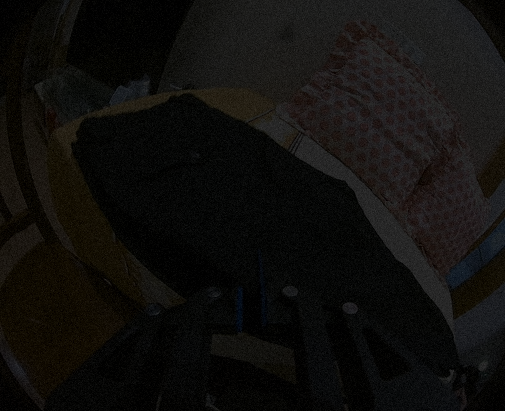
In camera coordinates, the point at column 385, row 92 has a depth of 360 mm.
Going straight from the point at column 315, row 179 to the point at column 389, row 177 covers 348 mm.
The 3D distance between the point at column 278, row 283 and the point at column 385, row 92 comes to 561 mm.
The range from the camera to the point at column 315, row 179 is 255 mm.
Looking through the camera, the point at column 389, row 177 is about 434 mm away.
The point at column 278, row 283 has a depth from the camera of 84 mm.
